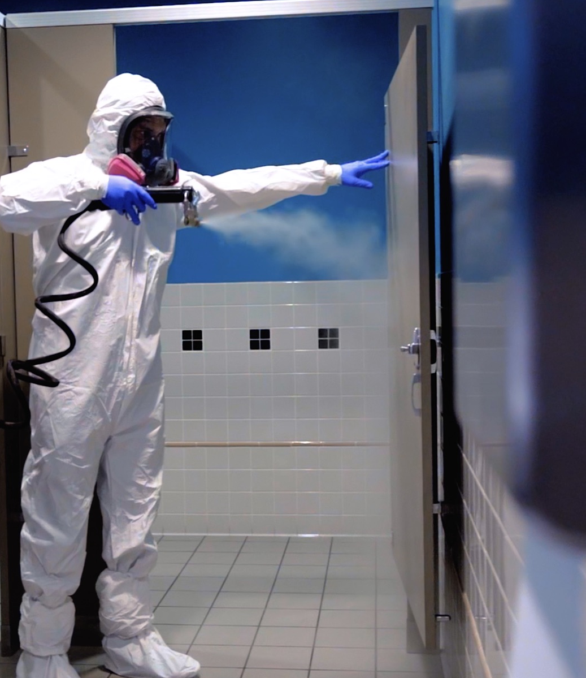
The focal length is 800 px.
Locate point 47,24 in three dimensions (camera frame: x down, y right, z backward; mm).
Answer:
(-980, -767, -2515)

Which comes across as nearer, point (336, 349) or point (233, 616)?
point (233, 616)

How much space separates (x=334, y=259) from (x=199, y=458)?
1.02m

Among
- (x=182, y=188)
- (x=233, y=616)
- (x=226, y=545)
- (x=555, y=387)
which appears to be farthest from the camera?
(x=226, y=545)

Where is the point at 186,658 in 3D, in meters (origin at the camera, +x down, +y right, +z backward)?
(0.97, -0.32, -2.43)

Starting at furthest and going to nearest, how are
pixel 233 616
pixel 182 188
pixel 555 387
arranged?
1. pixel 233 616
2. pixel 182 188
3. pixel 555 387

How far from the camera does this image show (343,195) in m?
3.15

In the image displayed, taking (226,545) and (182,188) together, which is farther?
(226,545)

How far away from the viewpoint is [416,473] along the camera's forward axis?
7.04ft

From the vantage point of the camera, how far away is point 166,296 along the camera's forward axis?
3.42 meters

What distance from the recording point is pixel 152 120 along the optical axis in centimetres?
236

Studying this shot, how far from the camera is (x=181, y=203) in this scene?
2.45m

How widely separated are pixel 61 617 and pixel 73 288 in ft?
3.04

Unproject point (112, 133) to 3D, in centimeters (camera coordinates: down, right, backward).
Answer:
(-59, -52, -231)

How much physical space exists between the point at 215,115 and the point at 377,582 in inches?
73.3

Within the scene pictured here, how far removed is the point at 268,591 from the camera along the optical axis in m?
2.90

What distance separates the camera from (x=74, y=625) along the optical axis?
2.64 meters

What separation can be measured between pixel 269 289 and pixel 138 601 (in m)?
1.42

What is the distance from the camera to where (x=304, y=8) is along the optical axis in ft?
8.21

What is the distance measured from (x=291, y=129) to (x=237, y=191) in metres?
0.67

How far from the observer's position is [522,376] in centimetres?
27

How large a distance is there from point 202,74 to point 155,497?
1.64 metres

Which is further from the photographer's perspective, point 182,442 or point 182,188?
point 182,442
